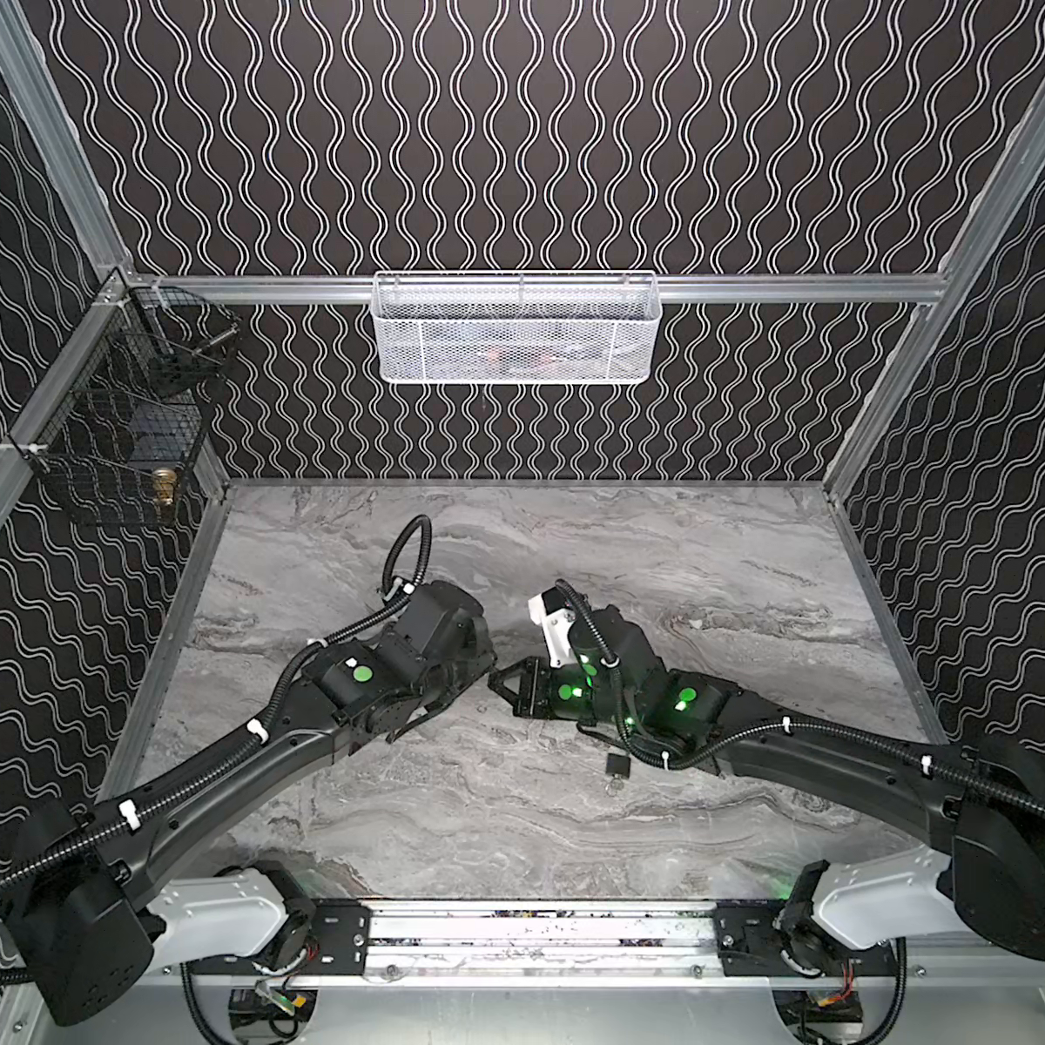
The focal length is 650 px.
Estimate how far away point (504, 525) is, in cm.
115.9
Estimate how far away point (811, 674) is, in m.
0.976
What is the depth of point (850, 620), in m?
1.040
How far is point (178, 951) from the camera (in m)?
0.525
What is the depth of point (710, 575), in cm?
110.0
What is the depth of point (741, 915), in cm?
77.2
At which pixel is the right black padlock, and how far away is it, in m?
(618, 772), 0.875 m
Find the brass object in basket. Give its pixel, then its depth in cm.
(164, 476), 82.6 cm
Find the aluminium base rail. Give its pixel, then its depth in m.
(408, 942), 0.769 m
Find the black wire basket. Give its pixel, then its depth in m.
(118, 436), 0.948 m
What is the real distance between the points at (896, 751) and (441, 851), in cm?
55.5
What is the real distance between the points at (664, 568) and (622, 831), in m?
0.445
